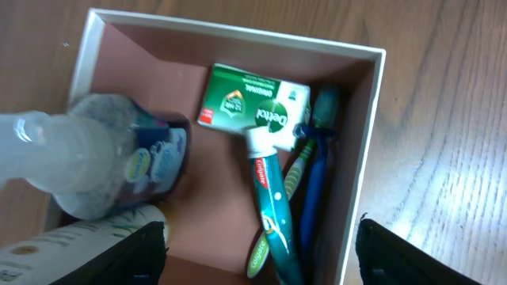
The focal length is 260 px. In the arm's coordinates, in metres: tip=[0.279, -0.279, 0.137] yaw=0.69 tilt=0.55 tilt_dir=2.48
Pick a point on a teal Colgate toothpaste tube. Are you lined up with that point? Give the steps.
Teal Colgate toothpaste tube: pixel (268, 178)
Going straight down, the gripper lands at: (272, 197)
Error right in the image ≈ -0.002 m
Error up in the image ≈ 0.015 m
Image right, in the arm's axes = (cos(yaw), sin(yaw)) = (cos(0.69), sin(0.69)) = (0.771, 0.637)
Image up, in the arm's axes = (-sin(yaw), cos(yaw)) = (-0.637, 0.771)
Move = error right * image right + error up * image up = -0.002 * (0.771, 0.637) + 0.015 * (-0.637, 0.771) = (-0.011, 0.010) m
Target = tip + move = (0.279, -0.279) + (-0.011, 0.010) = (0.268, -0.269) m
Length of the move = sqrt((-0.011)^2 + 0.010^2) = 0.015 m
Lined up (within 0.02 m)? 0.015 < 0.02, so yes
